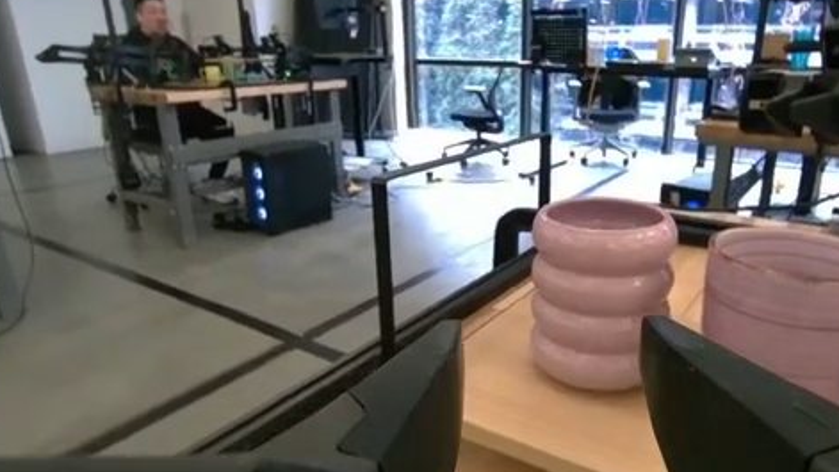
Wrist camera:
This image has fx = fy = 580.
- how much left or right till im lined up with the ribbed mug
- About 2.1 in right.
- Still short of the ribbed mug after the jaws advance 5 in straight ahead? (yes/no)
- Yes.
